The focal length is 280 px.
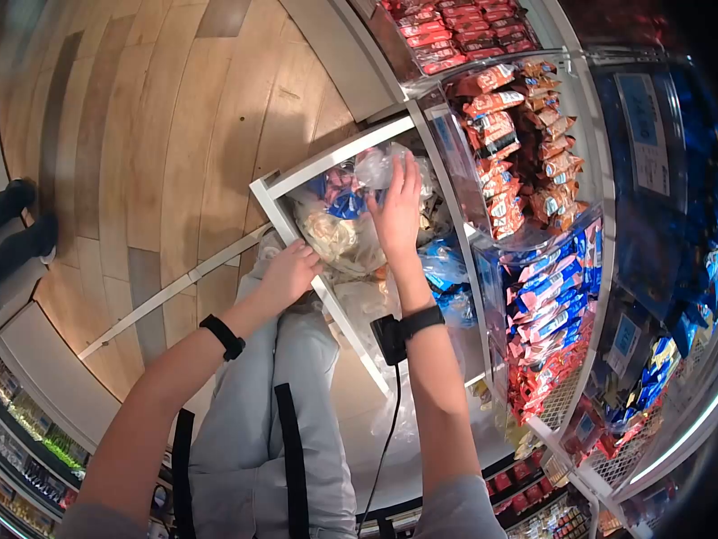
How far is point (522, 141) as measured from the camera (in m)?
0.30

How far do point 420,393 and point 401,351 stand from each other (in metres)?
0.07

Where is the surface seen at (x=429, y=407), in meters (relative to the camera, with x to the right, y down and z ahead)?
(0.087, 0.160, 0.289)

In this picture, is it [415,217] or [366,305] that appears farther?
[366,305]

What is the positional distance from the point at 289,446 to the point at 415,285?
33.3 cm

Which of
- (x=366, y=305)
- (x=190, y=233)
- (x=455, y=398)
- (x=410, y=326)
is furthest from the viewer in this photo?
(x=190, y=233)

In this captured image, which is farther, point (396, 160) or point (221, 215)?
point (221, 215)

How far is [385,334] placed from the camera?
36.2cm

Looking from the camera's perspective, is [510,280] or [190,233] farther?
[190,233]

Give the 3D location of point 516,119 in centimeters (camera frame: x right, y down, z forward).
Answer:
(21.5, -19.5, 28.3)

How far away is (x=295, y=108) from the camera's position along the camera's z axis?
0.70m

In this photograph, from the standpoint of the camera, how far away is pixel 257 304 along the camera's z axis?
390 mm

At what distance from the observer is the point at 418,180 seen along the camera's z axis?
1.325 feet

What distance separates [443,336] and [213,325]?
0.29 metres

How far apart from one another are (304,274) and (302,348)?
6.38 inches

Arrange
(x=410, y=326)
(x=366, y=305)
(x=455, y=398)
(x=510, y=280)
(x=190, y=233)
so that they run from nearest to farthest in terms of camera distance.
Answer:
(x=455, y=398) < (x=410, y=326) < (x=510, y=280) < (x=366, y=305) < (x=190, y=233)

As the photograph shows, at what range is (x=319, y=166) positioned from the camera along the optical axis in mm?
413

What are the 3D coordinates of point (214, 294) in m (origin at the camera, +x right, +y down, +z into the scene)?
(-0.507, 0.090, 0.878)

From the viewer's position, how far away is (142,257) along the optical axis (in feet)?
2.55

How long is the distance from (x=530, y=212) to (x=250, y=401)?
556 mm

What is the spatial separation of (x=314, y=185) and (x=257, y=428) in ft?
1.47

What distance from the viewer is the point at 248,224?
2.692 feet

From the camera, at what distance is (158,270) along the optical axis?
809mm
